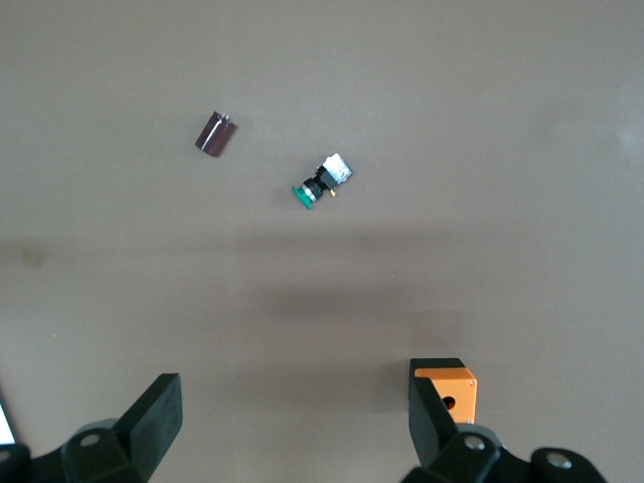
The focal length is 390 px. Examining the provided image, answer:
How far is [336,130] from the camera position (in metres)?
0.522

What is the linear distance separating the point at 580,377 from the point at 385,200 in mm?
410

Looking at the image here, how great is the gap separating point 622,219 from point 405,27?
0.407 meters

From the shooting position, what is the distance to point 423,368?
0.569 m

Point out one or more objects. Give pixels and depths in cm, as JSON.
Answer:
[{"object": "orange cube", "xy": [448, 388], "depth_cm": 53.0}, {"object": "green-capped button", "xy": [322, 182], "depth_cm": 51.5}]

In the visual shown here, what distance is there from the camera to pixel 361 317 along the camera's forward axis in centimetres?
57.0

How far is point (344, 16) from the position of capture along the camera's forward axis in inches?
19.54

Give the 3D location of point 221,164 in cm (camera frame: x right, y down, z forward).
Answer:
(-13.9, -10.6, 52.7)

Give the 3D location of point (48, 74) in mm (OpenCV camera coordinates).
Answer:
(-360, -219, 503)

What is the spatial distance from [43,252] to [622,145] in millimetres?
820

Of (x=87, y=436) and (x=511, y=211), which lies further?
(x=511, y=211)

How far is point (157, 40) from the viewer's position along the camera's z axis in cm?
49.8

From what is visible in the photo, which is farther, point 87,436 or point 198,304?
point 198,304

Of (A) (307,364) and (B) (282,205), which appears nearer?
(B) (282,205)

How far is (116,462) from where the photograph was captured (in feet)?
0.335

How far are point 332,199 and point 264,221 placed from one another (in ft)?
0.327

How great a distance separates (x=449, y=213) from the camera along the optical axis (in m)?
0.544

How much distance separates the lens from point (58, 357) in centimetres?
57.4
